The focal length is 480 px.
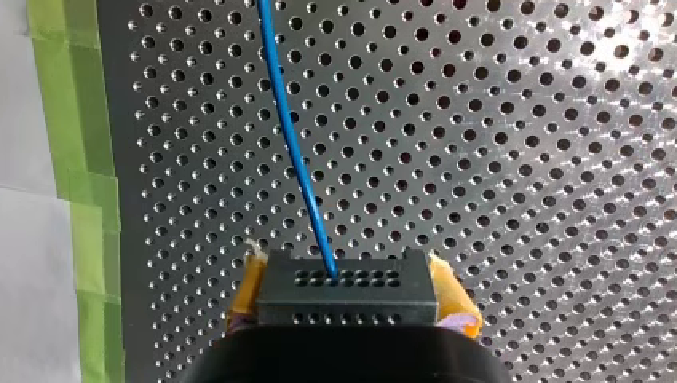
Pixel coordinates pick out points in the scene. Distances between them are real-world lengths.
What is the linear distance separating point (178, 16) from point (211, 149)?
3.53 inches

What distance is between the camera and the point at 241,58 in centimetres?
32.0

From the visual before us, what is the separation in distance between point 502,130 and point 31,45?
328 millimetres

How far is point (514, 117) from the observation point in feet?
1.026

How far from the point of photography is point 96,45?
0.329 metres

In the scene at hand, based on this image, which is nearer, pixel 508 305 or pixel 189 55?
pixel 189 55

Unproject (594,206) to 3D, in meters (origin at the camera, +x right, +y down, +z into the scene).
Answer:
(0.173, 0.001, 0.329)

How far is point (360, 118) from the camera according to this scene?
0.325m

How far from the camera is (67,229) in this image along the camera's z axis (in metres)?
0.387

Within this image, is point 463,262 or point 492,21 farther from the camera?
point 463,262

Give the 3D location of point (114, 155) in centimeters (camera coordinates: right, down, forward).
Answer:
(-16.8, -3.7, 35.8)

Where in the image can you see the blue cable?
(296,150)

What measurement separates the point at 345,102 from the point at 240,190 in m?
0.105

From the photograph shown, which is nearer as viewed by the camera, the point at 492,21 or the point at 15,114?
the point at 492,21

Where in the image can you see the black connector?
(347, 300)

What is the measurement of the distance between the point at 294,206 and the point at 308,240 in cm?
2.9

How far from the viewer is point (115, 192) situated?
36.9 cm

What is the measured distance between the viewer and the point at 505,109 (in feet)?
1.034

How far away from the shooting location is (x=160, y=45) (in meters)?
0.324
